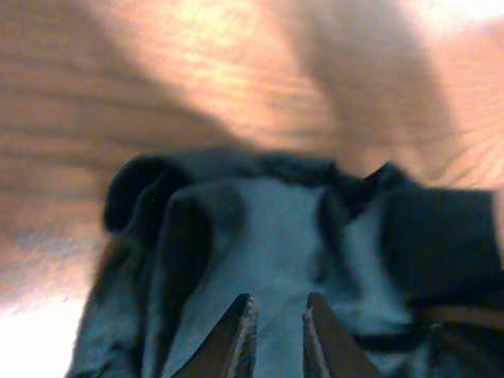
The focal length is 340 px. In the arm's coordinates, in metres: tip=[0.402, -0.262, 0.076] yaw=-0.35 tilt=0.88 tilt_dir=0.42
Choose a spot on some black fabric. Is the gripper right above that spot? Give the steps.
Black fabric: at (235, 222)
Going straight down, the gripper lands at: (159, 278)
Offset right in the image ≈ 0.035 m
Offset up in the image ≈ 0.026 m
Image right, in the arm's axes = (cos(yaw), sin(yaw)) = (cos(-0.35), sin(-0.35)) = (0.939, -0.343)
Image up, in the arm's axes = (-sin(yaw), cos(yaw)) = (0.343, 0.939)
Move = offset right · image right + offset up · image up = 0.035 · (0.939, -0.343) + 0.026 · (0.343, 0.939) = (0.042, 0.012) m
New position = tip + move = (0.402, -0.262) + (0.042, 0.012) = (0.444, -0.250) m
Distance to move = √(0.042² + 0.012²) = 0.044 m
Lined up (within 0.02 m)? 0.044 ≥ 0.02, so no
